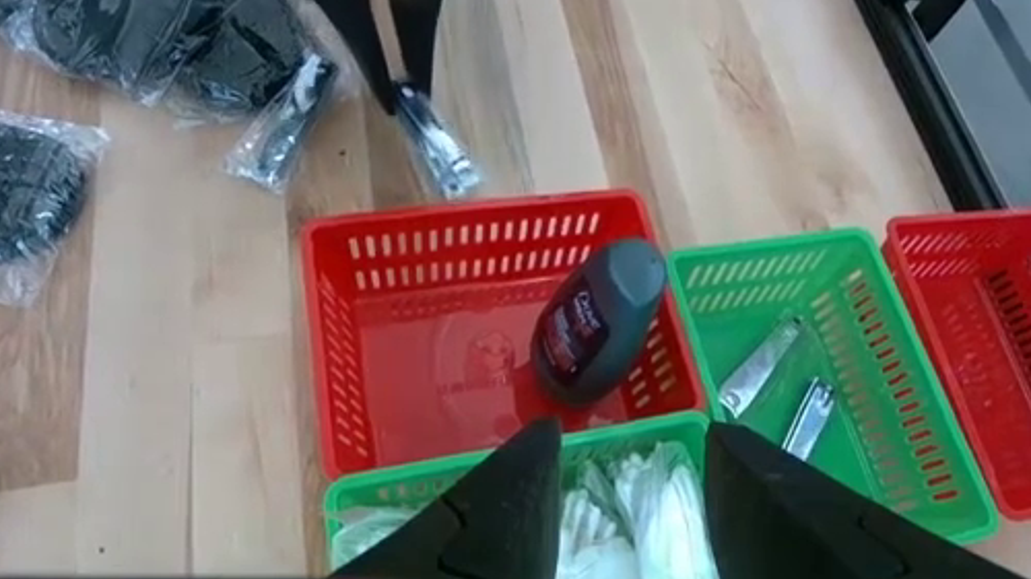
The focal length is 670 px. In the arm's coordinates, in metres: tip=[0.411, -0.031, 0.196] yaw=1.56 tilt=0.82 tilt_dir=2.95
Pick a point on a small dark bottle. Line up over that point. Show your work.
Small dark bottle: at (596, 324)
Spot straight below the gripper: (508, 568)
Gap right in the image: about 0.021 m
Gap up in the image: about 0.077 m
Image right, in the arm's axes = (cos(yaw), sin(yaw)) = (cos(1.56), sin(1.56)) = (0.011, 1.000)
Image up, in the arm's axes = (-sin(yaw), cos(yaw)) = (-1.000, 0.011)
Move = gap right * image right + gap up * image up = 0.021 * (0.011, 1.000) + 0.077 * (-1.000, 0.011) = (-0.077, 0.022) m
New position = tip + move = (0.411, -0.031) + (-0.077, 0.022) = (0.334, -0.009) m
Distance to move = sqrt((-0.077)^2 + 0.022^2) = 0.080 m
Lined up before moving (within 0.02 m)? 0.080 >= 0.02, so no
